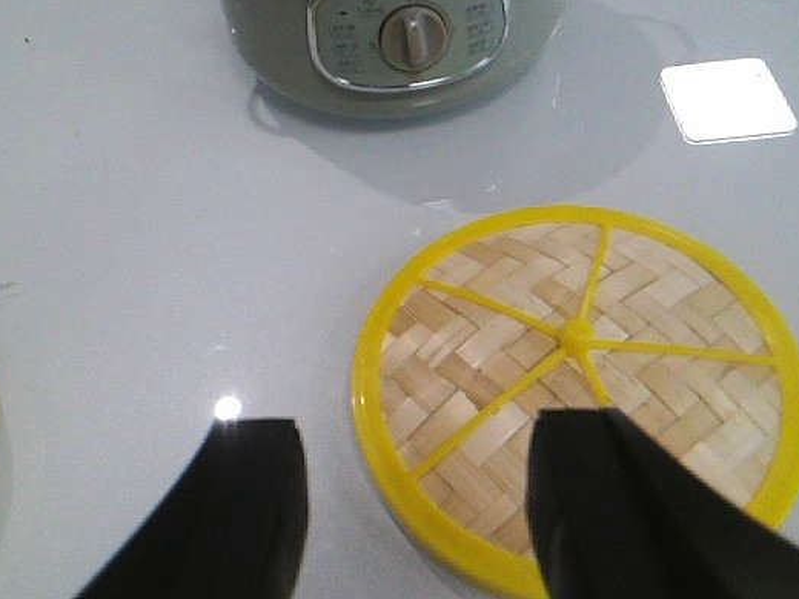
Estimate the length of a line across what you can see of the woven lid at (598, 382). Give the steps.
Physical size ≈ 22.0 cm
Edge pixels: (368, 461), (782, 320)
Size in pixels = √((782 - 368)² + (461 - 320)²) = 437 px
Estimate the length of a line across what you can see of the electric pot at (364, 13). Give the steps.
Physical size ≈ 22.3 cm
Edge pixels: (226, 14), (560, 14)
Size in pixels = 560 - 226 = 334 px
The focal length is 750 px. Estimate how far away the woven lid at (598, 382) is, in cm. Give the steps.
Depth = focal length × physical size / size in pixels = 750 × 22.0 / 437 = 37.8 cm
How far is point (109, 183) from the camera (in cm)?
51.8
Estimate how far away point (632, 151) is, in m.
0.50
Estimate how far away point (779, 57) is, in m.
0.55
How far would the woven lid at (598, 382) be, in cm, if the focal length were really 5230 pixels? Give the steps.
Depth = focal length × physical size / size in pixels = 5230 × 22.0 / 437 = 263.3 cm
